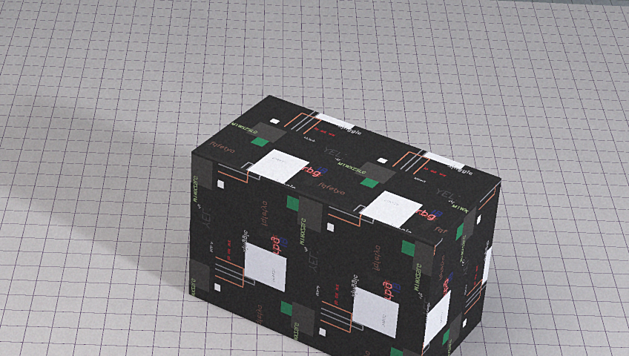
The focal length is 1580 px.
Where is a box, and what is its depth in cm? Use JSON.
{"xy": [340, 233], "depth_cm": 69.3}
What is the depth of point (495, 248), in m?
0.81
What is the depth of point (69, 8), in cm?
101.1
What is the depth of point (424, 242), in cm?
66.9
